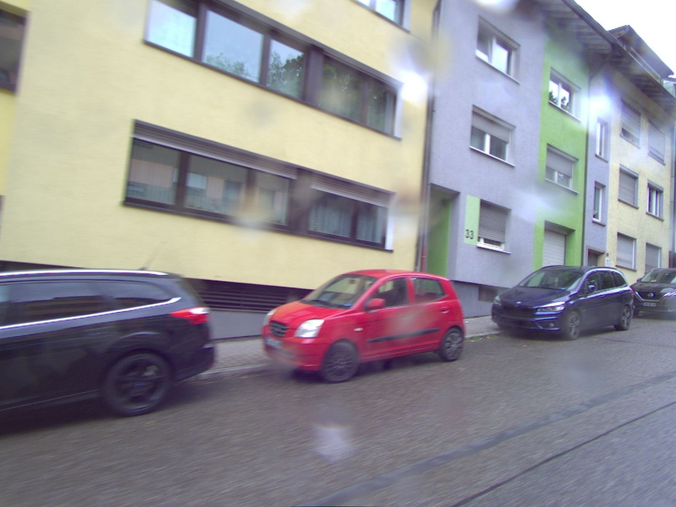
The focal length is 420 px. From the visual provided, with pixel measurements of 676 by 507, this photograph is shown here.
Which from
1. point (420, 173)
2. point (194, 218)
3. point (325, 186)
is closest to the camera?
point (194, 218)

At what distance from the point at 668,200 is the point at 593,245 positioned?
8397 mm

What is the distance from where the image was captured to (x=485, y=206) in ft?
42.7

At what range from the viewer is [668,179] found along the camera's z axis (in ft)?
70.6

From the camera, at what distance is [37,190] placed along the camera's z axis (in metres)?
6.29

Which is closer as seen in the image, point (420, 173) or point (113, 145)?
point (113, 145)

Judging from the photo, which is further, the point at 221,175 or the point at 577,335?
the point at 577,335

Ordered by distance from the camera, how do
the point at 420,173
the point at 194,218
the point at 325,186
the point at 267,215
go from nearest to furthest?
the point at 194,218, the point at 267,215, the point at 325,186, the point at 420,173

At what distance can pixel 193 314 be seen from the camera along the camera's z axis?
4936mm

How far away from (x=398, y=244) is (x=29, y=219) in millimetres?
7529

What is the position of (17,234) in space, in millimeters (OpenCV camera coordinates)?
(-4766, -276, 6127)

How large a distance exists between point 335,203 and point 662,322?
954cm

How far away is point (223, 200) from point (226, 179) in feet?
1.51

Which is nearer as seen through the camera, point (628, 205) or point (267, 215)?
point (267, 215)

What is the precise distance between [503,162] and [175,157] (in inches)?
395

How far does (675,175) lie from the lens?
22755 mm

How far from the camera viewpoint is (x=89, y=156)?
21.9 ft

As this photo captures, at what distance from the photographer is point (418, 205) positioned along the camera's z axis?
10.8 meters

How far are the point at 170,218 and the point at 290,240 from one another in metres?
2.46

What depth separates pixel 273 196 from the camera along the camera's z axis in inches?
366

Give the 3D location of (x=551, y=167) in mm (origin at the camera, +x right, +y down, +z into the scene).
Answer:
(7861, -3057, 15461)

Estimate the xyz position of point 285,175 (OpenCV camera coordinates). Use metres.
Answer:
(-1.20, -1.70, 9.44)

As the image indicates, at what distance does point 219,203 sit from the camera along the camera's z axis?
8.43m
